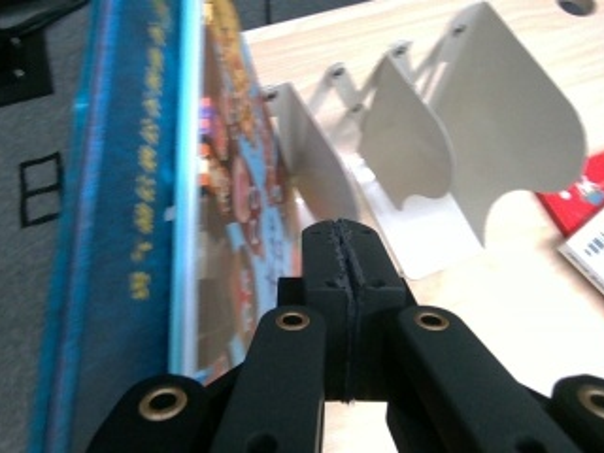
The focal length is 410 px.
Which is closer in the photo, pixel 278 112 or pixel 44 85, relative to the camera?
pixel 278 112

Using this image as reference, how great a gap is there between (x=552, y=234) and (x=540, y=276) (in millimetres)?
47

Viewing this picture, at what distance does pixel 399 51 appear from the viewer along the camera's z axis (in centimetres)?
29.5

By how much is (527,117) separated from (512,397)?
28.3cm

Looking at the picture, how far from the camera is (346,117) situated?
0.351m

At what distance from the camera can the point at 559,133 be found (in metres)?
0.266

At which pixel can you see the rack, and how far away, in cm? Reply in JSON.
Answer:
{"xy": [467, 121], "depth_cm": 35.1}

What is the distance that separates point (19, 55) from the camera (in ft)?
4.138

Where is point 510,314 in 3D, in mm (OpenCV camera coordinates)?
(191, 81, 375)

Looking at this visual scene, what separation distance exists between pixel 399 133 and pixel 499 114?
7.6cm

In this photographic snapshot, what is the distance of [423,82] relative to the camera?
0.343 metres

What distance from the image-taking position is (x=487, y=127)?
32.8cm

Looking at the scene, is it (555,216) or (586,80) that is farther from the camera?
(586,80)

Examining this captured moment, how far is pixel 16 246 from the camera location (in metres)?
1.045

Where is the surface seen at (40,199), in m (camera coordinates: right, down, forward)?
(-0.706, -0.074, 1.095)

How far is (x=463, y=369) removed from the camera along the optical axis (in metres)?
0.060

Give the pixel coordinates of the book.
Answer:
[146, 218]

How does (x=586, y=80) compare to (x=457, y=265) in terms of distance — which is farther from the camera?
(x=586, y=80)

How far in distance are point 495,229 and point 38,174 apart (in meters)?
1.175
